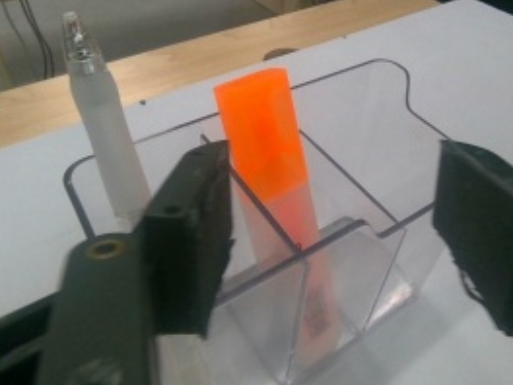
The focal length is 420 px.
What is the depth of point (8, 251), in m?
0.213
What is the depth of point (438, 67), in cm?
38.9
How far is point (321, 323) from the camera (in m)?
0.146
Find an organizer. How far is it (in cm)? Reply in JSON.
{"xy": [304, 298], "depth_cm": 12.1}
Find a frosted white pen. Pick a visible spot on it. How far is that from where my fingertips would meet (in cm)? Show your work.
Where the fingertips would meet: at (329, 174), depth ~ 11.2 cm
Frosted white pen: at (96, 94), depth ~ 11.1 cm
Ahead = object depth - fingertip depth = 11.1 - 11.2 = -0.1 cm
Right of the fingertips ~ -6.2 cm
Down from the fingertips ~ -2.1 cm
Straight-line distance = sqrt(ahead**2 + right**2 + down**2) = sqrt((-0.1)**2 + (-6.2)**2 + (-2.1)**2) = 6.5 cm
